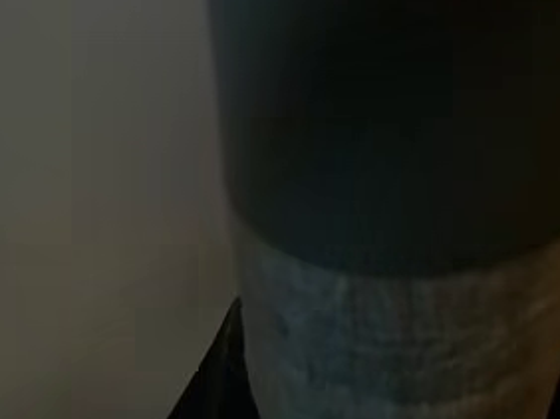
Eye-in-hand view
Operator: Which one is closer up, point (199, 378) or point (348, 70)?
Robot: point (348, 70)
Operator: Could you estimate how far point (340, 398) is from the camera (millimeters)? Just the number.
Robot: 57
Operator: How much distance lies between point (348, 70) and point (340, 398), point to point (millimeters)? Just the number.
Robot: 23
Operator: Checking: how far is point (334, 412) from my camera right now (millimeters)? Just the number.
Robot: 58
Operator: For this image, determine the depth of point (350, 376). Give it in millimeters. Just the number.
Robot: 56
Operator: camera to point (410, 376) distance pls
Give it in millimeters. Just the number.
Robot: 54
